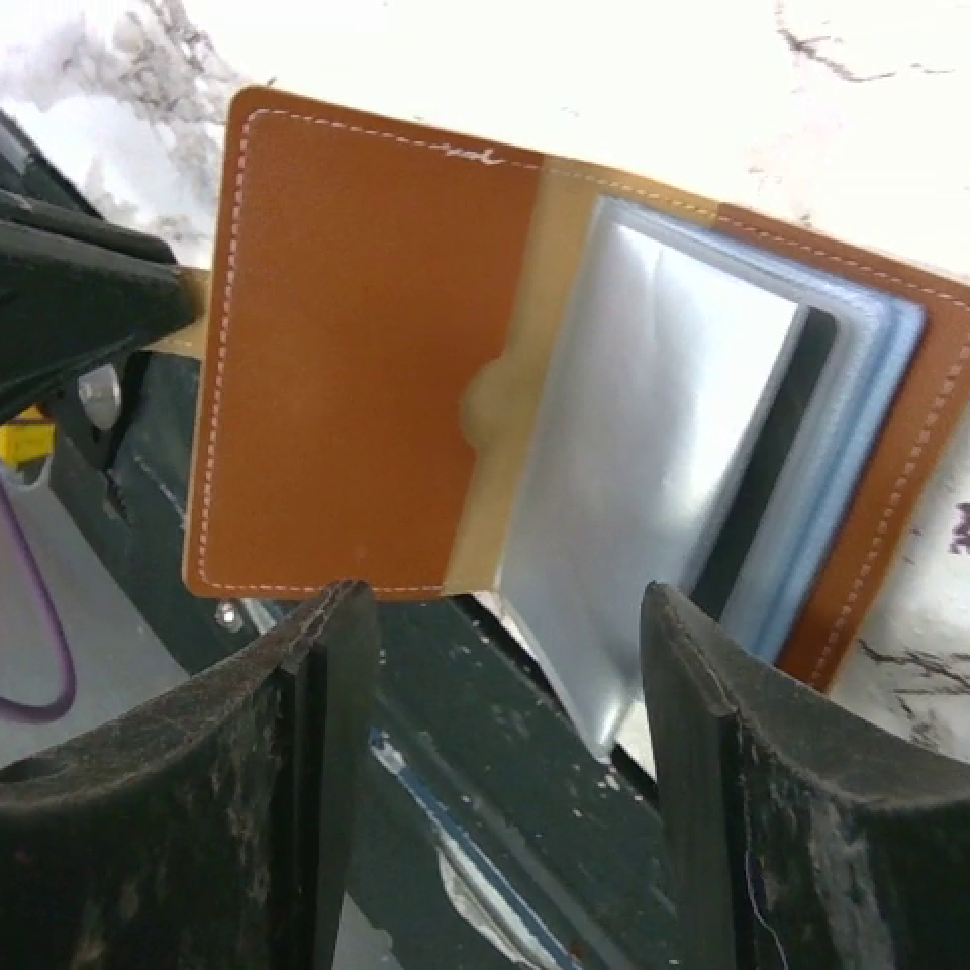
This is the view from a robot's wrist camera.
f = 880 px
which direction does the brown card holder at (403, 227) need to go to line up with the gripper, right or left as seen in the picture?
right

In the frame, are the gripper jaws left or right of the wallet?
left

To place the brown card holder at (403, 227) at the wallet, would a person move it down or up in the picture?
down

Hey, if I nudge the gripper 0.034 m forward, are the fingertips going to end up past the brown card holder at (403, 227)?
no

